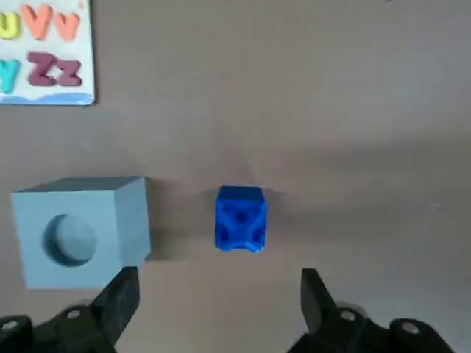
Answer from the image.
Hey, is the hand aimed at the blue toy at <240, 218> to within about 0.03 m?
Yes.
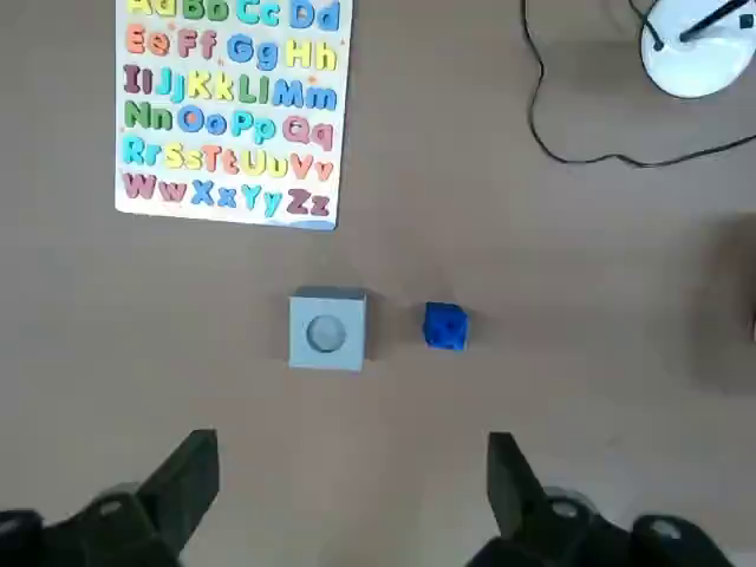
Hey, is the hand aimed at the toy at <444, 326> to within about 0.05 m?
No.
